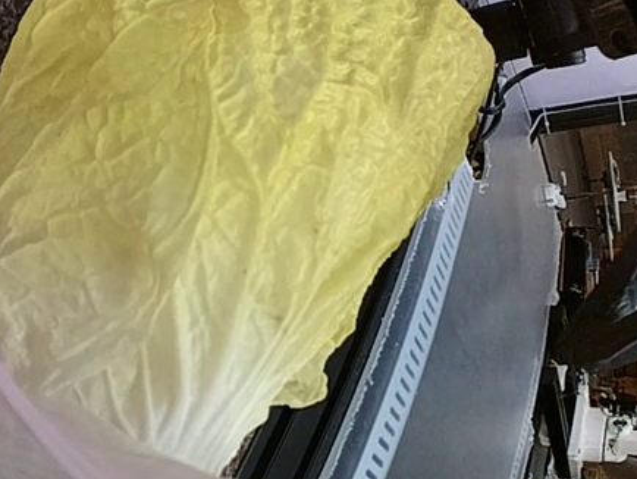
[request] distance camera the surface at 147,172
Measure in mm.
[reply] 88 millimeters, roughly.
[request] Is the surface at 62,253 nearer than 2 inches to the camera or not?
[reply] No
